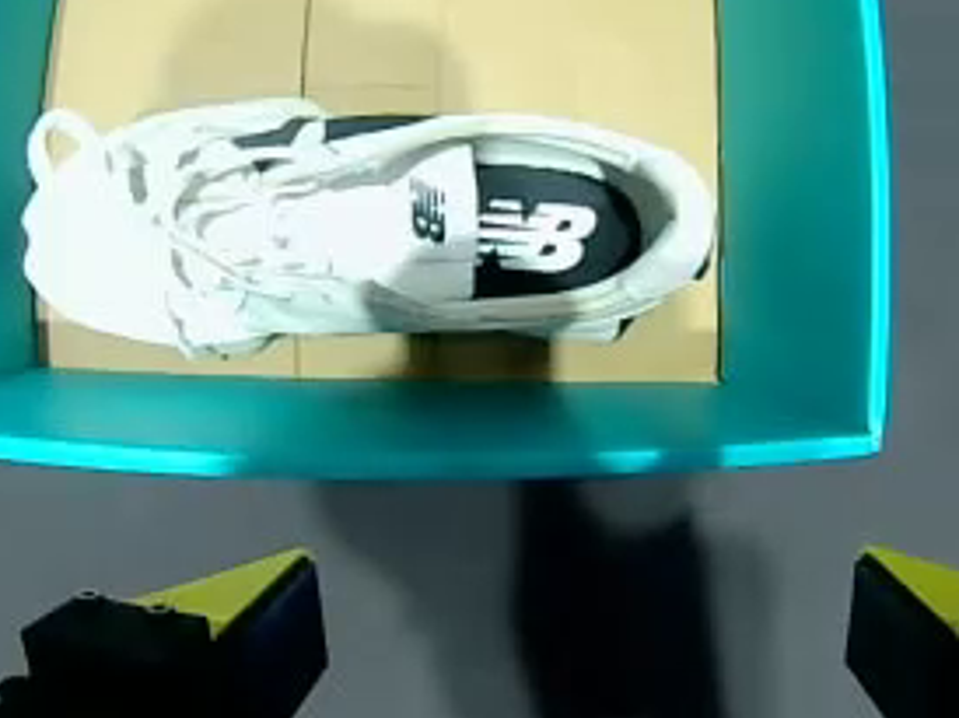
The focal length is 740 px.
Would a finger opening of 100 millimeters be too small for the shoe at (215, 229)?
=> no
Left or right: in which direction does the shoe need to move to be horizontally centred, with the camera kept still?
=> right
